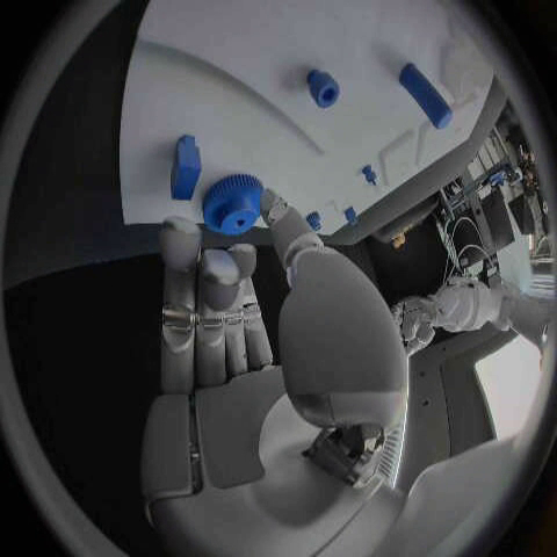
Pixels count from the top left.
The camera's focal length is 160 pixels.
The nearer to the camera, of the blue block @ (186, 166) and the gear @ (233, 203), is the blue block.
Seen from the camera, point (397, 160) lies at a depth of 14.7 centimetres.
Taking point (311, 107) as the reference, point (199, 212) is farther away by 5.8 centimetres.
